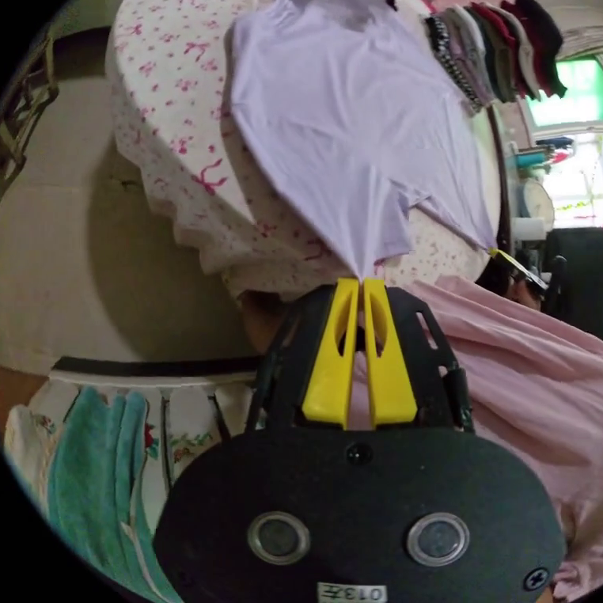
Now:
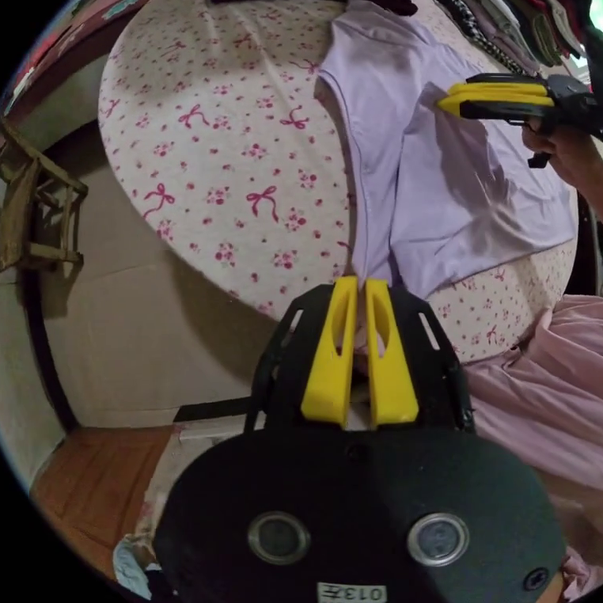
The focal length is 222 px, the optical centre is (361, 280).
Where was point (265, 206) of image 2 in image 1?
[193, 56]
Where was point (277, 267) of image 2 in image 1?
[175, 91]
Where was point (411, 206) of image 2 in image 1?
[312, 101]
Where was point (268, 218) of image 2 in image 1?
[190, 62]
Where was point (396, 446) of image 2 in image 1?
on the gripper
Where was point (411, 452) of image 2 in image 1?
on the gripper
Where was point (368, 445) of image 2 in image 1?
on the gripper
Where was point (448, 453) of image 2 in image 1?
on the gripper
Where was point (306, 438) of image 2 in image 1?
on the gripper
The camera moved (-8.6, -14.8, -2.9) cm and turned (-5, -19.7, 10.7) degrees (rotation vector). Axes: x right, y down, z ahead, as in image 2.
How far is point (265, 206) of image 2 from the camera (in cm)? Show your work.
In image 1: (193, 56)
Lens distortion: too large to triangulate
Depth by eye ≈ 18.4 cm
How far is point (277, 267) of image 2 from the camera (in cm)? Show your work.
In image 1: (175, 91)
Lens distortion: too large to triangulate
Depth by eye ≈ 18.9 cm
